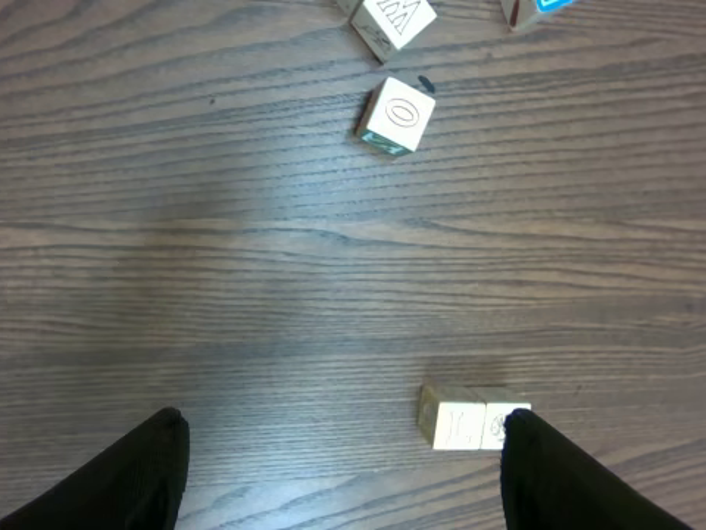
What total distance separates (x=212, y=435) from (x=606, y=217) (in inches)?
11.51

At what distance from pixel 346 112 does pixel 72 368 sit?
21.4cm

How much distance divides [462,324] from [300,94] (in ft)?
0.571

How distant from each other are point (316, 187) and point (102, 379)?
0.165 metres

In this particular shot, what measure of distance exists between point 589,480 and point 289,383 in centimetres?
24.1

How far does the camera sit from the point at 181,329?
0.274m

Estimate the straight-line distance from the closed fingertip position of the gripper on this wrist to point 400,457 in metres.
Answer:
0.241

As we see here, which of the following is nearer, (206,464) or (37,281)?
(37,281)

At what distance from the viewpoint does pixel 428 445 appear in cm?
31.8

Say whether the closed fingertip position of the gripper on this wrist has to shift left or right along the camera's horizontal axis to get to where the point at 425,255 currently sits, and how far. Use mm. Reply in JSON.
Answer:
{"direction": "right", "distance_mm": 49}

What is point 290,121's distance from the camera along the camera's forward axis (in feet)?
0.899

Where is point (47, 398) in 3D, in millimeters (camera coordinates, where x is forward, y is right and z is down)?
(262, -172, 75)

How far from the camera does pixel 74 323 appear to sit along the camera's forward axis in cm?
26.1

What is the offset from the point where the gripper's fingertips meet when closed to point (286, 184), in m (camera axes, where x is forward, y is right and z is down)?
(0.183, -0.035, -0.081)

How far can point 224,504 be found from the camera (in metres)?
0.292

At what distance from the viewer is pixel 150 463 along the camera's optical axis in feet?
0.256

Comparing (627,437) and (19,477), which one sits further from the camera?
(627,437)

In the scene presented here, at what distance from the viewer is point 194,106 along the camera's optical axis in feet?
0.859

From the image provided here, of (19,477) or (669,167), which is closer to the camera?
(19,477)

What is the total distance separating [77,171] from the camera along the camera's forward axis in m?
0.252

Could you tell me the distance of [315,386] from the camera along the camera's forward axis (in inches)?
11.65

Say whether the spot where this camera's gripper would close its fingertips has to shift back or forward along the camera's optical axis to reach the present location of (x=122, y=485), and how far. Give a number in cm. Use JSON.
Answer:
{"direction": "back", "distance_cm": 2.6}

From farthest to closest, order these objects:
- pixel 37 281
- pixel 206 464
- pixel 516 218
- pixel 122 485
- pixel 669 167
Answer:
1. pixel 669 167
2. pixel 516 218
3. pixel 206 464
4. pixel 37 281
5. pixel 122 485

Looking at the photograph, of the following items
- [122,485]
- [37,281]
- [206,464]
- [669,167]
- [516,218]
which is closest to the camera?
[122,485]

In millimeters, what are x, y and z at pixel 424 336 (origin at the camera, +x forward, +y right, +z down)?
(308, 45, 46)

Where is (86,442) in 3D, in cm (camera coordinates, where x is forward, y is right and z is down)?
(26.9, -15.4, 10.3)

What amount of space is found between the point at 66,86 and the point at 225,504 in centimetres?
25.8
